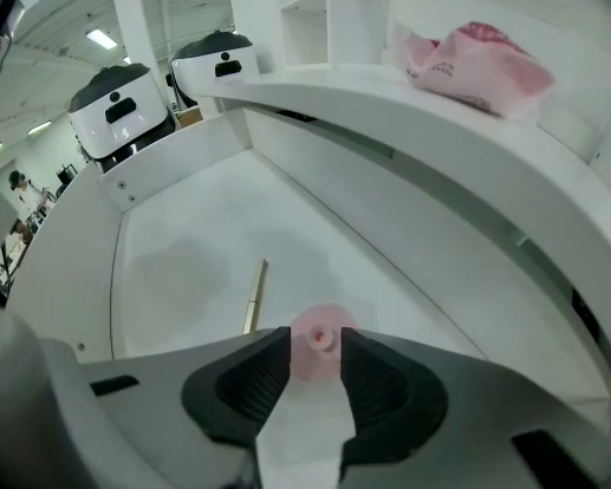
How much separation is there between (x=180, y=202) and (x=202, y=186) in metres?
0.044

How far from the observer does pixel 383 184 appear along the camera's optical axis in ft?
0.379

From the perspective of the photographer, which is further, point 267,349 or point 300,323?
point 300,323

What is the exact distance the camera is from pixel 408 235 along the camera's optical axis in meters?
0.119

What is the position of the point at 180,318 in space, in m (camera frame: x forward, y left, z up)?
(0.140, 0.115, -0.068)

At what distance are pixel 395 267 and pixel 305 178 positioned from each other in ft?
0.473

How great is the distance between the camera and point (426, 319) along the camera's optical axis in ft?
0.399

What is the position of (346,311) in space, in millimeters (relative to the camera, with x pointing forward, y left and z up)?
(135, -32, -53)

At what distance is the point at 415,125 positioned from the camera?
0.042m

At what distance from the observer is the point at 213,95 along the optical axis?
22.1 centimetres

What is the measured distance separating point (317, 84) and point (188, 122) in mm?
982

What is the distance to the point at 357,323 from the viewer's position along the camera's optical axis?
0.421 feet

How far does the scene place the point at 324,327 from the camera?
0.122 meters

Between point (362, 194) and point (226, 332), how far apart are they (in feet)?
0.524

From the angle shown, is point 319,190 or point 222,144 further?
point 222,144

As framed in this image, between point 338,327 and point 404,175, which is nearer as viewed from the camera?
point 404,175

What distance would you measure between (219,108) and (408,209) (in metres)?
0.350

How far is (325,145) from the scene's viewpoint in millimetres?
145

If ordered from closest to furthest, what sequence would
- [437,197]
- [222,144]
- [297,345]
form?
1. [437,197]
2. [297,345]
3. [222,144]

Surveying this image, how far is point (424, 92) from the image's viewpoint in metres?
0.059

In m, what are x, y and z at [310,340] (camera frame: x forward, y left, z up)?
(0.119, -0.003, -0.069)

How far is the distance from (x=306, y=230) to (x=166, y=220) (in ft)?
0.676

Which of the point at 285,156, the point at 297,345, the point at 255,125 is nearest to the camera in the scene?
the point at 297,345
